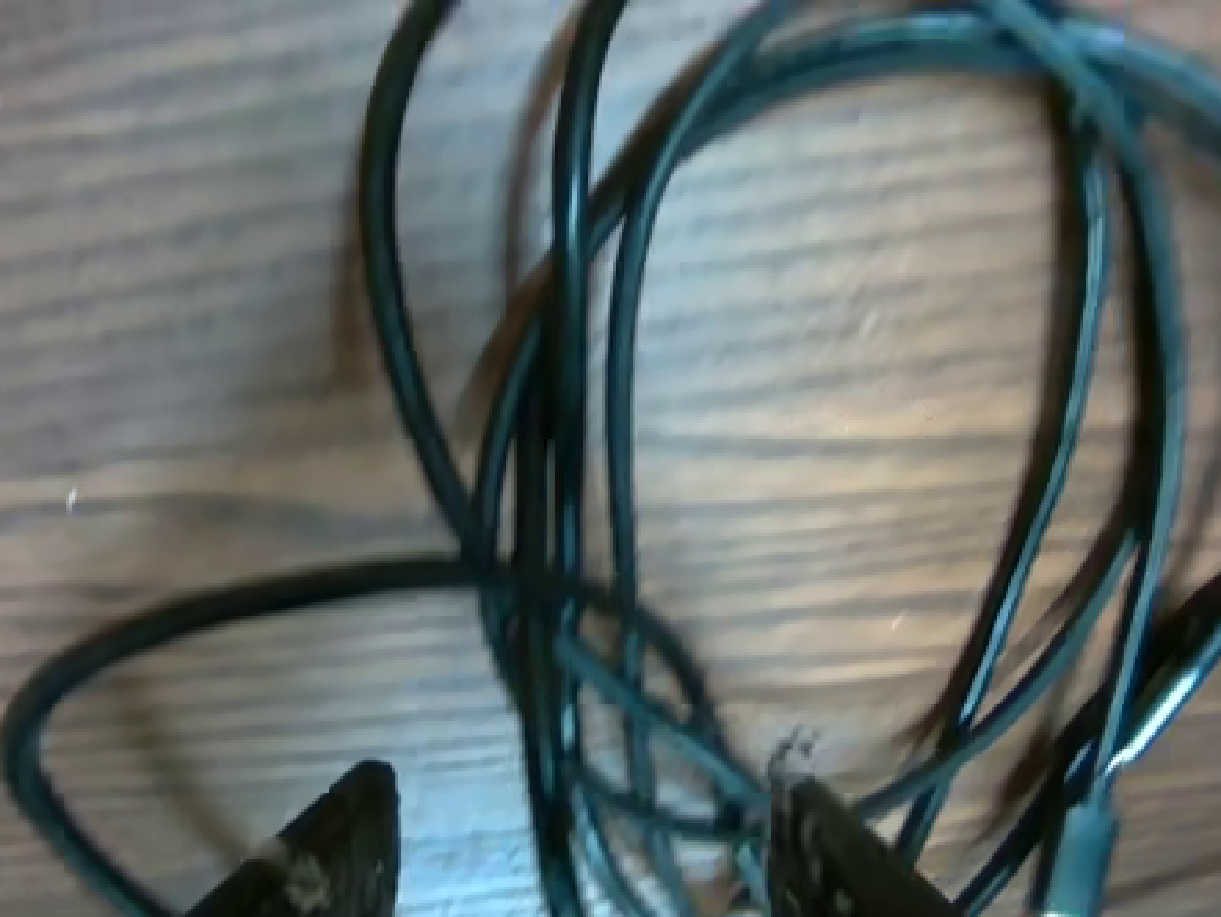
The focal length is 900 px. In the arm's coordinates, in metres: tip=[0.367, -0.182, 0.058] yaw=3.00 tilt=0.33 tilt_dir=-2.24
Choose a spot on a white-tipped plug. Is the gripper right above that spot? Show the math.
White-tipped plug: at (1070, 896)
Spot straight below the gripper: (531, 635)
Gap right in the image ≈ 0.106 m
Gap up in the image ≈ -0.058 m
Image right, in the arm's axes = (cos(yaw), sin(yaw)) = (cos(3.00), sin(3.00)) = (-0.990, 0.141)
Image up, in the arm's axes = (-sin(yaw), cos(yaw)) = (-0.141, -0.990)
Move = gap right × image right + gap up × image up = 0.106 × (-0.990, 0.141) + (-0.058) × (-0.141, -0.990) = (-0.097, 0.072) m
Target = tip + move = (0.367, -0.182) + (-0.097, 0.072) = (0.270, -0.110) m
Distance to move = √((-0.097)² + 0.072²) = 0.121 m
Lined up (within 0.02 m)? 0.121 ≥ 0.02, so no
